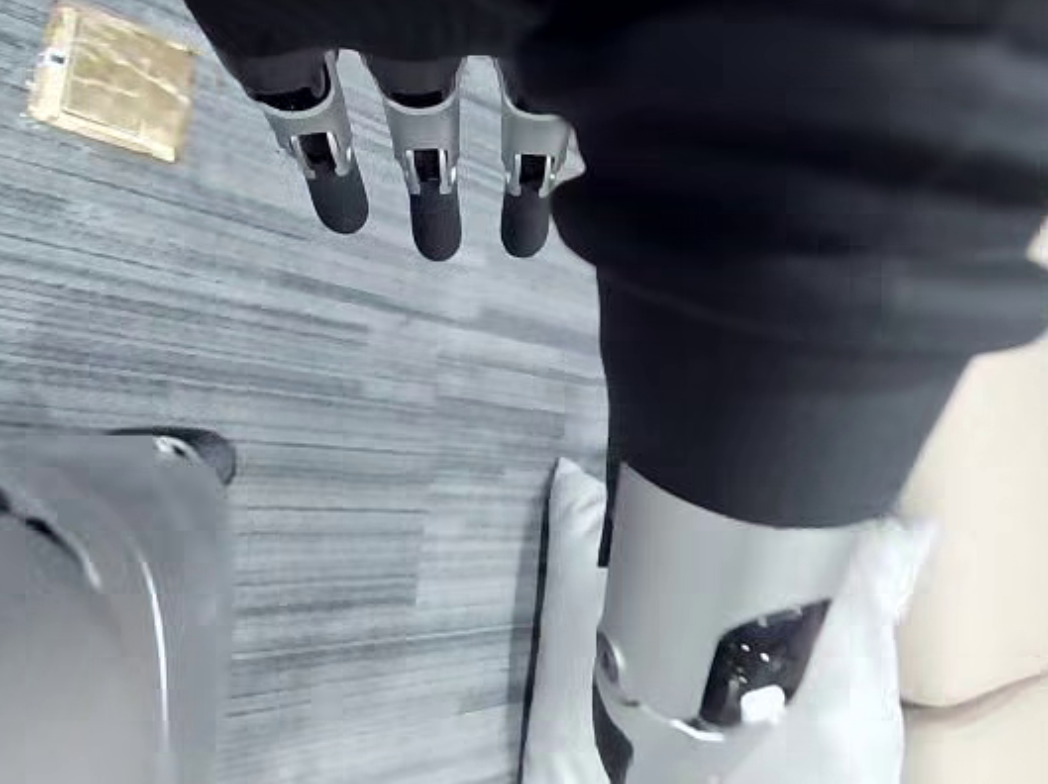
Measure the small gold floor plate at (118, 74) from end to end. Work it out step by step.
Physical span ≈ 10.7 cm
Opposite edges: (97, 139), (135, 24)
Apparent span = √((135 − 97)² + (139 − 24)²) = 121 px
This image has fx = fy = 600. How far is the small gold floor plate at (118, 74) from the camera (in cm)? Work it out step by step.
Depth = focal length × physical span / apparent span = 600 × 10.7 / 121 = 53.1 cm
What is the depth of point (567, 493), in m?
0.72
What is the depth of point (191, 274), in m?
0.53
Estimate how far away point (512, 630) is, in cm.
70.8
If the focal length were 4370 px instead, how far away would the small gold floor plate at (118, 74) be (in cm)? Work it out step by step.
Depth = focal length × physical span / apparent span = 4370 × 10.7 / 121 = 386.4 cm
